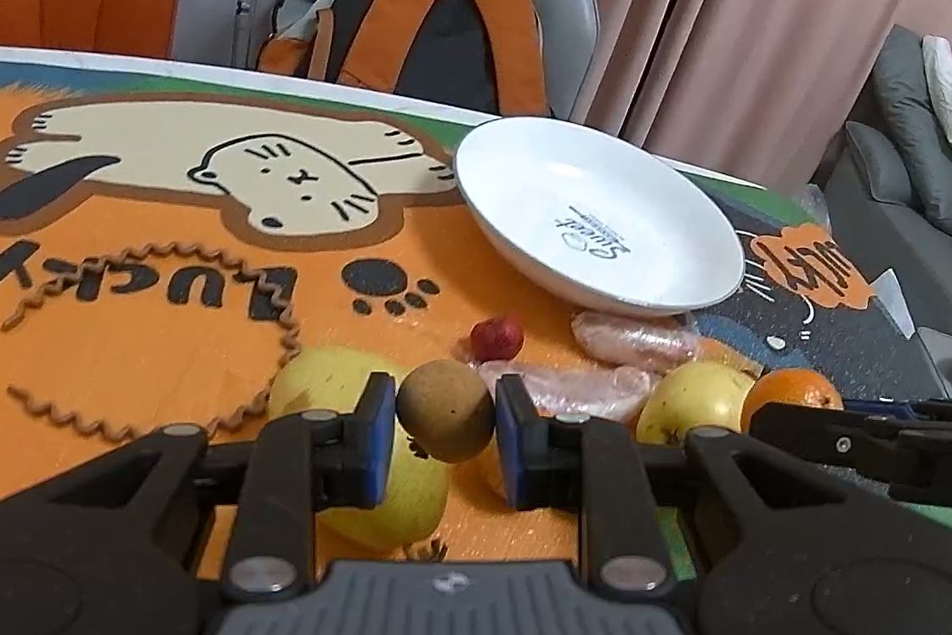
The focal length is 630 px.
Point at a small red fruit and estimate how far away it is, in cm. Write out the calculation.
Position in the image: (498, 337)
Edge pixels: (468, 341), (523, 337)
Span in the image = sqrt((523 - 468)^2 + (341 - 337)^2) = 55 px
True span: about 2.8 cm
Depth = focal length * true span / span in the image = 630 * 2.8 / 55 = 32.1 cm
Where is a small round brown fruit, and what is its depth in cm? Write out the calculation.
Position in the image: (444, 410)
Edge pixels: (406, 432), (488, 391)
Span in the image = sqrt((488 - 406)^2 + (432 - 391)^2) = 92 px
True span: about 2.0 cm
Depth = focal length * true span / span in the image = 630 * 2.0 / 92 = 13.7 cm
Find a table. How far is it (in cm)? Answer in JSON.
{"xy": [133, 319], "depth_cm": 27.9}
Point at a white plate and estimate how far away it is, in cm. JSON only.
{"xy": [600, 217], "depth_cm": 45.2}
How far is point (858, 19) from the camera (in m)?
1.626
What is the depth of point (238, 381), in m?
0.270
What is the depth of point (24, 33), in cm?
81.0
